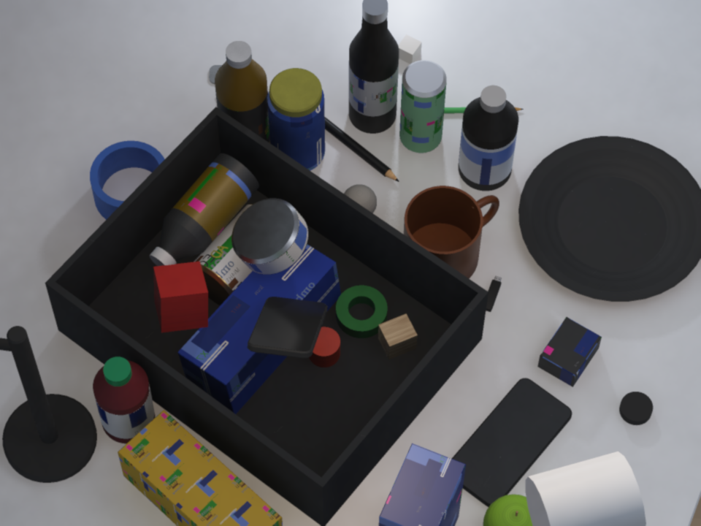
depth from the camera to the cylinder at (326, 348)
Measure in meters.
Approximately 2.32 metres

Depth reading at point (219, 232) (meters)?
Approximately 2.35 metres

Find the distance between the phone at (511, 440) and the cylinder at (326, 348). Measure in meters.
Approximately 0.24 metres

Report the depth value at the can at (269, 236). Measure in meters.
Approximately 2.29 metres

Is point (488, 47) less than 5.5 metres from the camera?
Yes

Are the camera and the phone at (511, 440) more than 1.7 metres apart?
Yes

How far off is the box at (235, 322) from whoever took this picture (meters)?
Approximately 2.29 metres

